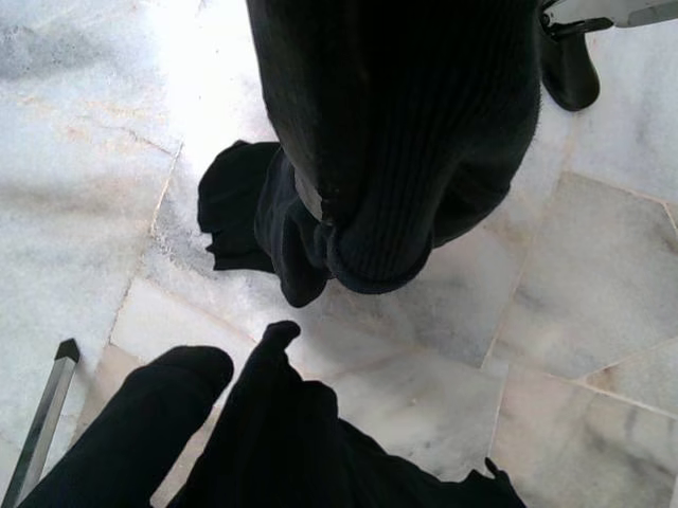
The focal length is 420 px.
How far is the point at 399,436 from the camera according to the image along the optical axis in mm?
608

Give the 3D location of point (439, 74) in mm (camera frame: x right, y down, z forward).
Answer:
(19, -36, 80)

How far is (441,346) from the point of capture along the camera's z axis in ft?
1.984

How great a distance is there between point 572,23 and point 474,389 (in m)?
0.489

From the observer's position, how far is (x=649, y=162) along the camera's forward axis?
600 millimetres

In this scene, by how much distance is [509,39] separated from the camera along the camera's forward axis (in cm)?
7.4

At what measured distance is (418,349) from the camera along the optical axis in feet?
1.980

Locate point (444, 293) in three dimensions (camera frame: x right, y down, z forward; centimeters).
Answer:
(14.7, 4.5, 60.1)

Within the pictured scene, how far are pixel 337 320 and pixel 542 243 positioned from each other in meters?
0.311

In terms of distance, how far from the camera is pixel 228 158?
577 millimetres

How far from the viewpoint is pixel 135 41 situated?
22.39 inches

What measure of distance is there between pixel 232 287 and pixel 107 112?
0.291 metres

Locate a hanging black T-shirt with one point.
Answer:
[402,138]

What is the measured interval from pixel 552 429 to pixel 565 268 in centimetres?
23.7

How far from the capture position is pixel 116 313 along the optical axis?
585 millimetres
